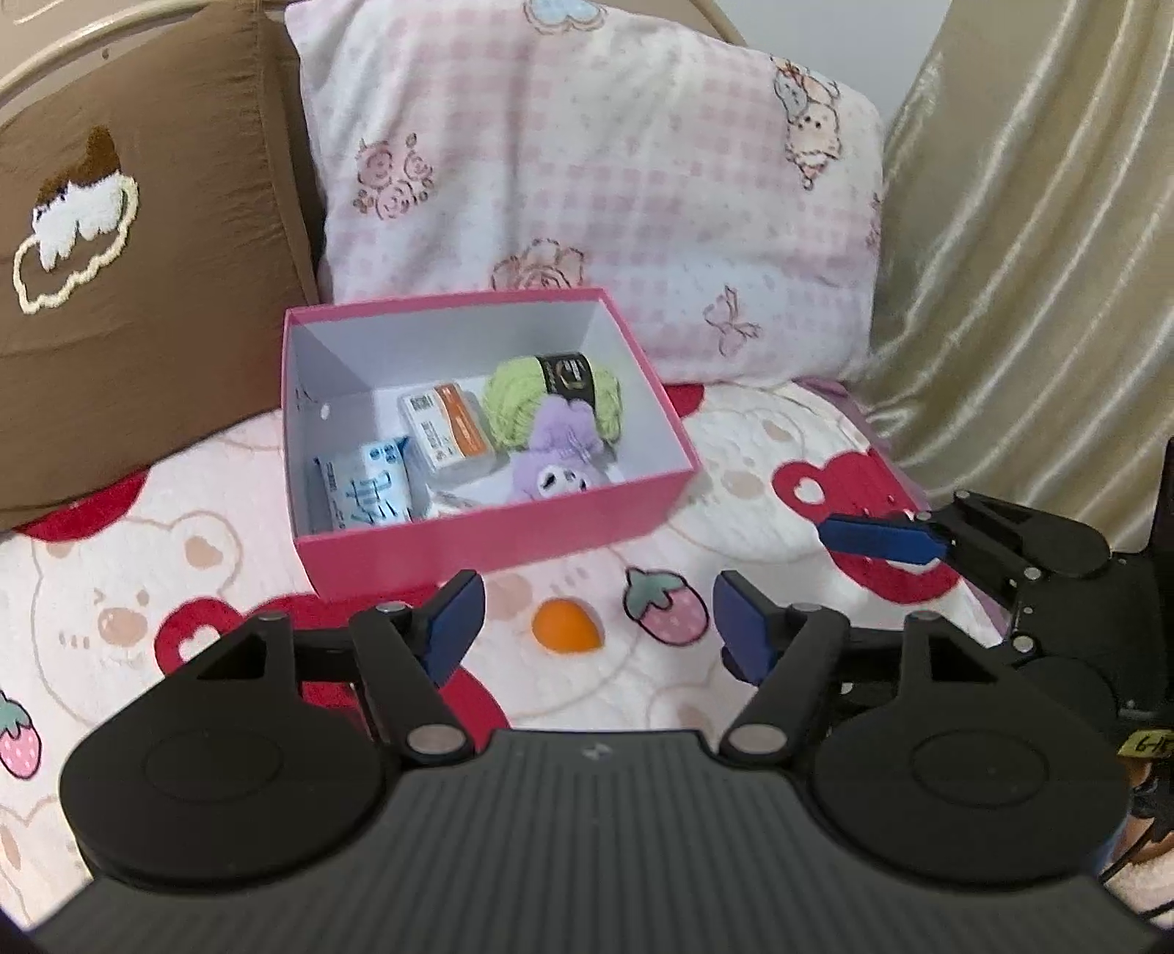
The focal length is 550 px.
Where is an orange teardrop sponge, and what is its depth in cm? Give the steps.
Pixel: (566, 624)
Edges: (530, 626), (601, 626)
Apparent size = 601 - 530 = 71 px
Physical size ≈ 5.3 cm
Depth = focal length * physical size / apparent size = 550 * 5.3 / 71 = 41.1 cm
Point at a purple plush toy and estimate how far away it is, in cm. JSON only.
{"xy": [560, 461], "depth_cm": 43.0}
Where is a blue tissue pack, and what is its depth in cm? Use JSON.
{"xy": [366, 487], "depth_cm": 40.3}
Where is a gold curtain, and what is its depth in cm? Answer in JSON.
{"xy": [1041, 257], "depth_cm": 60.0}
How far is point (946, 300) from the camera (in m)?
0.79
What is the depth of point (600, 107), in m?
0.41
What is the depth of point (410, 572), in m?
0.37
